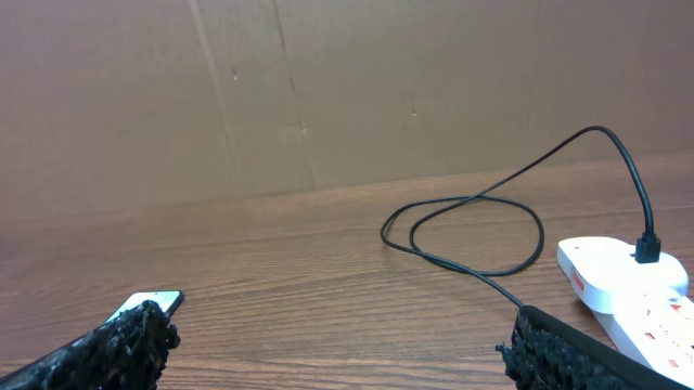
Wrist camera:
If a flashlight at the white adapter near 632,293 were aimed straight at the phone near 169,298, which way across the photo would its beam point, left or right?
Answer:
Left.
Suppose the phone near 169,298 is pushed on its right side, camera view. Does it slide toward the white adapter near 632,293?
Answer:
No.
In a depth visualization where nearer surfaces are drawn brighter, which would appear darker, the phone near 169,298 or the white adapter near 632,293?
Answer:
The phone.
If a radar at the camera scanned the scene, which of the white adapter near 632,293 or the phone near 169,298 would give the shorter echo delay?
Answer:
The white adapter.
